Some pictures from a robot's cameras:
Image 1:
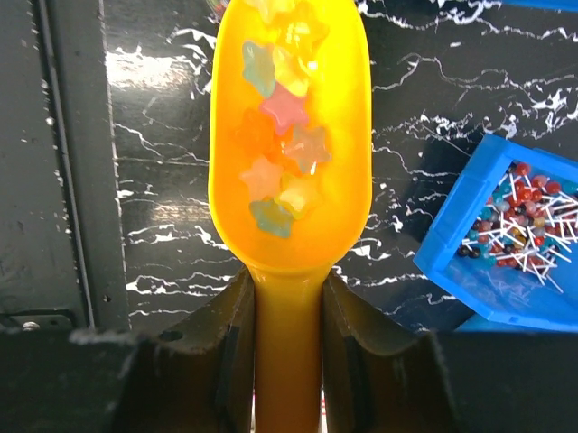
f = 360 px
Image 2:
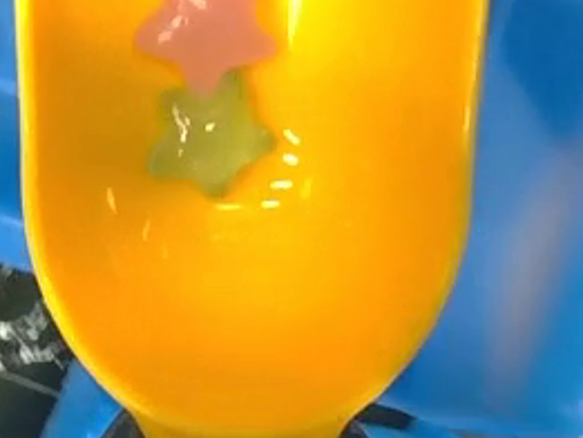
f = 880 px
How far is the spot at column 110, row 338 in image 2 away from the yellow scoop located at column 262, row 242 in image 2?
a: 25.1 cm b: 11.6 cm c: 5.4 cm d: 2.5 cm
d

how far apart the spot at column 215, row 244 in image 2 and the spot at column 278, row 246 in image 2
0.9 cm.

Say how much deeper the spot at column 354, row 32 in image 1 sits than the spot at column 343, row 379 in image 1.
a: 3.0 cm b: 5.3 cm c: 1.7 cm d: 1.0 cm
b

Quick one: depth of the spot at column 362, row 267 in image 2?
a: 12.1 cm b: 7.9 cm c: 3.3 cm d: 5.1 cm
a

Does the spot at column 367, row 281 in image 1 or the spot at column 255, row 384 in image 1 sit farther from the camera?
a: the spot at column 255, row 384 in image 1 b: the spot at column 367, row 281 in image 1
b

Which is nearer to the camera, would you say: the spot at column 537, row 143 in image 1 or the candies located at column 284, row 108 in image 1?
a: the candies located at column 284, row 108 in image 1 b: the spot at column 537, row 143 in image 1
a

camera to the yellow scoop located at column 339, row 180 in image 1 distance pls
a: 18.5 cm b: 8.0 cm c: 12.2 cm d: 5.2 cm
c

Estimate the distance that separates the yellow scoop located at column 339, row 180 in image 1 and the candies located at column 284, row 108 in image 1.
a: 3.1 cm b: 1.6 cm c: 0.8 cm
a

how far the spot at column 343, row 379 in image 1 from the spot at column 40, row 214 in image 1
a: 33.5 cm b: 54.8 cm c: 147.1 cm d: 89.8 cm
a

